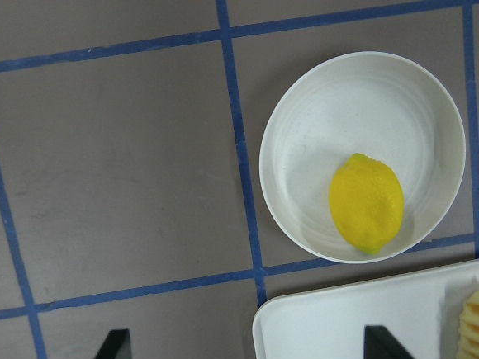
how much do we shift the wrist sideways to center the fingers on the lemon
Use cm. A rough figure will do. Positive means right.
+12

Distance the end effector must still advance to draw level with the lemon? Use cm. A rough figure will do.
18

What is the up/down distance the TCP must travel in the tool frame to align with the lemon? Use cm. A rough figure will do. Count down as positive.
-4

